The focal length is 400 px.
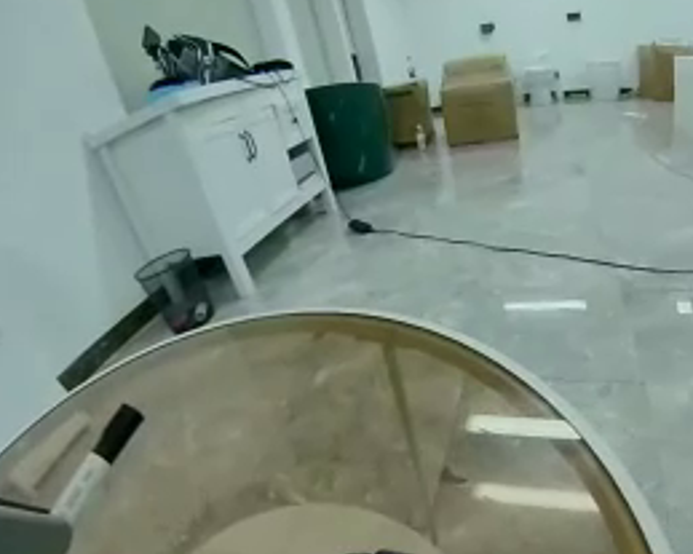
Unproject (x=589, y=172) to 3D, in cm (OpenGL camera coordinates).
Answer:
(129.6, 60.8, -200.0)

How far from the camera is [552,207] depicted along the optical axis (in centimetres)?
166.9

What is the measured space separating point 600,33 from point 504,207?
4.419 meters

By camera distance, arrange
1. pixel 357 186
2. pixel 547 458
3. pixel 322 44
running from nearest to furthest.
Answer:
pixel 547 458
pixel 357 186
pixel 322 44

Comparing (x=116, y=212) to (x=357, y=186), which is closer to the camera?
(x=116, y=212)

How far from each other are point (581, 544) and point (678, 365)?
2.699ft

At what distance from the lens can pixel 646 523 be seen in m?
0.141

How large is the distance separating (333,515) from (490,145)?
304.8 cm

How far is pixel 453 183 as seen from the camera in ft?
7.570

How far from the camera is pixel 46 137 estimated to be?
1356 mm

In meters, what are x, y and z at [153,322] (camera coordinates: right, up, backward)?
(-0.854, -0.180, -1.716)

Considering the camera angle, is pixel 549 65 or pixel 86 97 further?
pixel 549 65

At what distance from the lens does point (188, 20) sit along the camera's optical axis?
2.237 metres

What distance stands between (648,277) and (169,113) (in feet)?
5.345

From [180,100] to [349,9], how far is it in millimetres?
3555

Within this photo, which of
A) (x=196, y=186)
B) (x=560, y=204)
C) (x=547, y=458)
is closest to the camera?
(x=547, y=458)

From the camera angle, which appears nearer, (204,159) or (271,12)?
(204,159)

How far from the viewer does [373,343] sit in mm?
383

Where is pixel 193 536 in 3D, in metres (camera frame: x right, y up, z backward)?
(-0.209, -0.333, -0.451)

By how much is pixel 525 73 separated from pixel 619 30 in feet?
4.276

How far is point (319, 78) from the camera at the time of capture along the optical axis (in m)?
3.691

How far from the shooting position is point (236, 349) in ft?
1.429

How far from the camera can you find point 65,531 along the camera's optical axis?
16.2 cm
